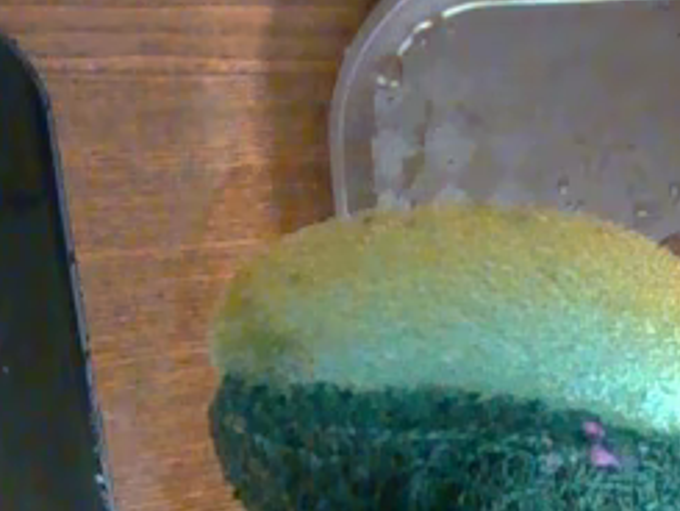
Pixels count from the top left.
range the sponge at (492,398) to point (373,404) ... 1.0 cm
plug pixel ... Not found
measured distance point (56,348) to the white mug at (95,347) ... No white mug in this image
point (403,429) → point (545,304) length ... 1.6 cm
